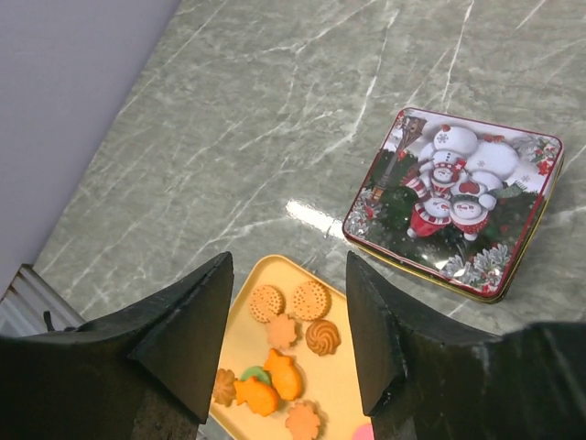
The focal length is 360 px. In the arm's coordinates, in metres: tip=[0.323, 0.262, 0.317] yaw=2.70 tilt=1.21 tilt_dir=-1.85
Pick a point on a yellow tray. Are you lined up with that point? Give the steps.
Yellow tray: at (330, 379)
Spot straight below the gripper: (398, 307)
Offset right in the picture ≈ -0.082 m
Offset up in the picture ≈ -0.081 m
Picture right, in the arm's axes = (cos(yaw), sin(yaw)) = (cos(2.70), sin(2.70)) = (-0.904, 0.427)
Picture up, in the arm's axes = (-sin(yaw), cos(yaw)) = (-0.427, -0.904)
Move = offset right × picture right + offset up × picture up = -0.082 × (-0.904, 0.427) + (-0.081) × (-0.427, -0.904) = (0.109, 0.038) m
Target = tip + move = (0.323, 0.262) + (0.109, 0.038) = (0.432, 0.300) m
Distance to move = √(0.109² + 0.038²) = 0.115 m
Lined up (within 0.02 m)? 0.115 ≥ 0.02, so no
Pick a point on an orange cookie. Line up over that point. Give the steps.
Orange cookie: at (267, 302)
Spot straight below the gripper: (398, 307)
Offset right in the picture ≈ -0.161 m
Offset up in the picture ≈ 0.009 m
Picture right, in the arm's axes = (cos(yaw), sin(yaw)) = (cos(2.70), sin(2.70)) = (-0.904, 0.427)
Picture up, in the arm's axes = (-sin(yaw), cos(yaw)) = (-0.427, -0.904)
Move = offset right × picture right + offset up × picture up = -0.161 × (-0.904, 0.427) + 0.009 × (-0.427, -0.904) = (0.142, -0.077) m
Target = tip + move = (0.323, 0.262) + (0.142, -0.077) = (0.465, 0.185) m
Distance to move = √(0.142² + (-0.077)²) = 0.162 m
Already lined up (within 0.02 m)? 0.162 ≥ 0.02, so no
